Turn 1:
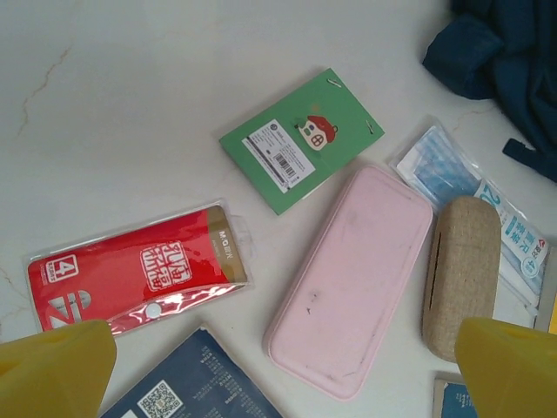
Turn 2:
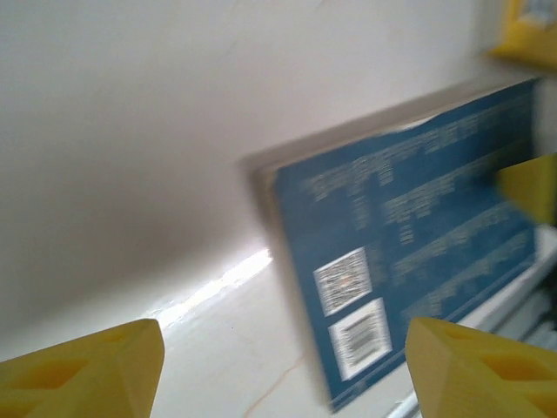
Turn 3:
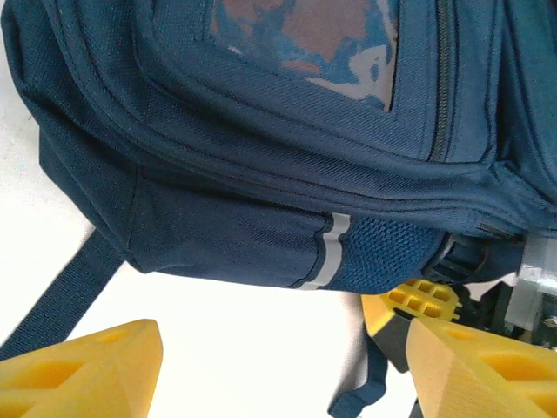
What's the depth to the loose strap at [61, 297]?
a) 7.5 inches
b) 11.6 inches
a)
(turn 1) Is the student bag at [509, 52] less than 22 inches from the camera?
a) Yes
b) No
a)
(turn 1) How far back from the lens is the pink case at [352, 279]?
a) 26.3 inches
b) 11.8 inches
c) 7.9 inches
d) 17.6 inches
b)
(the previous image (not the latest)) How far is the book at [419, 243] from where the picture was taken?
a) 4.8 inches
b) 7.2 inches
b)
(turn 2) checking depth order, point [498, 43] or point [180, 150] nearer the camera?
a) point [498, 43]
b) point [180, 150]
b)
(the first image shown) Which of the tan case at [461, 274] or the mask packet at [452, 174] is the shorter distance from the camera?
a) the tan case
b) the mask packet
a)
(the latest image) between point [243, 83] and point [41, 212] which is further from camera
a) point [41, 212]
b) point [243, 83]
a)
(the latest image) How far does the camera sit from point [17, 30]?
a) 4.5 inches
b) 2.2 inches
a)
